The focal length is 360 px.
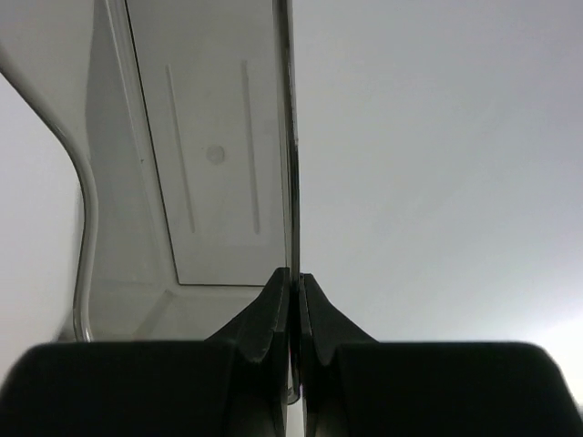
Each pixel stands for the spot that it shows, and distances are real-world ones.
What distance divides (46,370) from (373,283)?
714 millimetres

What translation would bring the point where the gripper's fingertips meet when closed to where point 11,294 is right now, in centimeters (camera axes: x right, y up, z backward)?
(-29.5, -5.3, -21.9)

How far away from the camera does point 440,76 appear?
0.514 metres

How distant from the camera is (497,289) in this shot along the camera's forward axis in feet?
2.336

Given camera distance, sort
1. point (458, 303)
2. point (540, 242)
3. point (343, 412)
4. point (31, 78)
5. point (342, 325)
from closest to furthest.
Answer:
1. point (343, 412)
2. point (342, 325)
3. point (31, 78)
4. point (540, 242)
5. point (458, 303)

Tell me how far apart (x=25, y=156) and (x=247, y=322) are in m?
0.342

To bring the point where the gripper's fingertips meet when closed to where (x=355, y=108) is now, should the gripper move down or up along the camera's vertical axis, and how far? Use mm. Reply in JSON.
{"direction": "up", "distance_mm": 198}

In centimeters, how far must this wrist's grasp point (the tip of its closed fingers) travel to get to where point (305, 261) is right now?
55.9

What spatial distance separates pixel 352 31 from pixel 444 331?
62.9 cm

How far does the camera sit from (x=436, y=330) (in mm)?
776

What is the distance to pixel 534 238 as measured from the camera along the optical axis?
64.5cm

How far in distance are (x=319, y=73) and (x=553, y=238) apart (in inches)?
20.17

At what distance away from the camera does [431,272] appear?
0.696 m

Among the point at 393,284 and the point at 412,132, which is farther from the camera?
the point at 393,284

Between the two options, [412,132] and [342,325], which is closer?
[342,325]

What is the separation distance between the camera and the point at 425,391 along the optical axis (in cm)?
3.1

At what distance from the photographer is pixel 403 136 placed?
562 millimetres

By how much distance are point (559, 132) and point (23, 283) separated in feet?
2.456

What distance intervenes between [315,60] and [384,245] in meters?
0.344

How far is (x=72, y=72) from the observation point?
0.272 meters

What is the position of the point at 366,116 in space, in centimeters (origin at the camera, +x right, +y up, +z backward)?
(10.7, 16.5, -55.7)

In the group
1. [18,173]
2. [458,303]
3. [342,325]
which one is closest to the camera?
[342,325]

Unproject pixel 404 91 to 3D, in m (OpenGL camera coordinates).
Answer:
(0.159, 0.196, -0.531)

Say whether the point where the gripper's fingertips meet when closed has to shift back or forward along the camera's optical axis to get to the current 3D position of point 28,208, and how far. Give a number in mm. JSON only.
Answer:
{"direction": "forward", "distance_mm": 207}

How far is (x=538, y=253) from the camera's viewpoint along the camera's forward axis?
660mm

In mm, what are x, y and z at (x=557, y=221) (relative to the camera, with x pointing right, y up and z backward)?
(456, 2, -625)

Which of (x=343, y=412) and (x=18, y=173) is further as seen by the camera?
(x=18, y=173)
